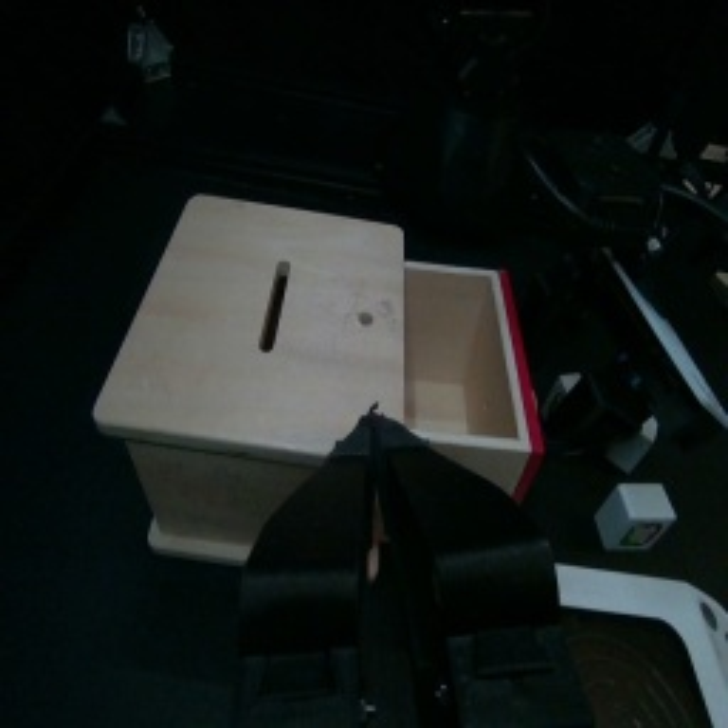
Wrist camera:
The depth of the spot at pixel [641, 524] is 29.5 centimetres.
The spot at pixel [100, 681] lies at roughly 24.1 centimetres from the camera.
Looking through the camera, the spot at pixel [385, 314] is about 26.0 centimetres away.
Between the spot at pixel [507, 336] and the spot at pixel [496, 575], the greater distance from the camera belongs to the spot at pixel [507, 336].
From where the picture was taken, the spot at pixel [419, 334] is about 33.3 centimetres away.
The depth of the spot at pixel [618, 530] is 30.4 centimetres.
